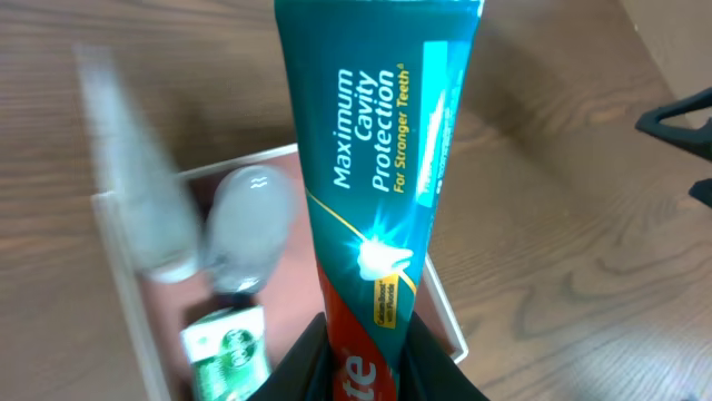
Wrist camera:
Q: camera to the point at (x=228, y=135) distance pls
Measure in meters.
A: 0.349 meters
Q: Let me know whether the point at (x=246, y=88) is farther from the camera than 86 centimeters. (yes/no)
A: No
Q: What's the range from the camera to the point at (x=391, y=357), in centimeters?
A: 7.4 centimeters
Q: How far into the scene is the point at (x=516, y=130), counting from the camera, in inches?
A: 19.4 inches
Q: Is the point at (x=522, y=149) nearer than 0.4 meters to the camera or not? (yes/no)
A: No
